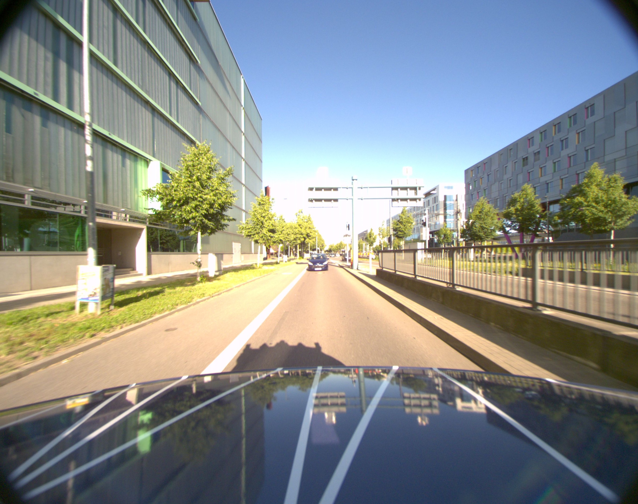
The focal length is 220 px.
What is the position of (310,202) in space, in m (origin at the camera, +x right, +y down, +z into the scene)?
(-0.79, -4.37, 18.78)

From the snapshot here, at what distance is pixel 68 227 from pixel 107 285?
35034 mm

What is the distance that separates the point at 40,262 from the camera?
858 cm

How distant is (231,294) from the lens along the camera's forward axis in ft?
30.9

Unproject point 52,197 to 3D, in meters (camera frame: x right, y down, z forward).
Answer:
(-10.74, -2.28, 8.99)

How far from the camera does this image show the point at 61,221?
28.3 meters

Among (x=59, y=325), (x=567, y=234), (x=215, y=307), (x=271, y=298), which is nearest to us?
(x=59, y=325)

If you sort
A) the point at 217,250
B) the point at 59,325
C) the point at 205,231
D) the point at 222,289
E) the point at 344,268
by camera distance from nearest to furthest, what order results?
the point at 59,325 < the point at 222,289 < the point at 205,231 < the point at 344,268 < the point at 217,250

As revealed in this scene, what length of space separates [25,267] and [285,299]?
9.55 metres

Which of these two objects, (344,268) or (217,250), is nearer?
(344,268)

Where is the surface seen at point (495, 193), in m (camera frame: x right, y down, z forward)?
(47.11, -16.43, 60.28)

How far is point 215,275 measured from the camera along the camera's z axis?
13567 mm

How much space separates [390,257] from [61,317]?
10.9 meters

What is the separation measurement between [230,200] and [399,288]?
8.75 meters

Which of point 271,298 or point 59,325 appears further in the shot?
point 271,298

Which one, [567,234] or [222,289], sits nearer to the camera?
[222,289]

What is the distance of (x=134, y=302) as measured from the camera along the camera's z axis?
7412mm

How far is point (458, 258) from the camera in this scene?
5.25 meters

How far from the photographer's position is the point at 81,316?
5705 millimetres

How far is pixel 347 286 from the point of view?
10.6m

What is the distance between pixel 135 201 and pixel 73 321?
36.7 ft

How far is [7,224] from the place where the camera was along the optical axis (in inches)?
425

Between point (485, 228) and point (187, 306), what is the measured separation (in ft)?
108
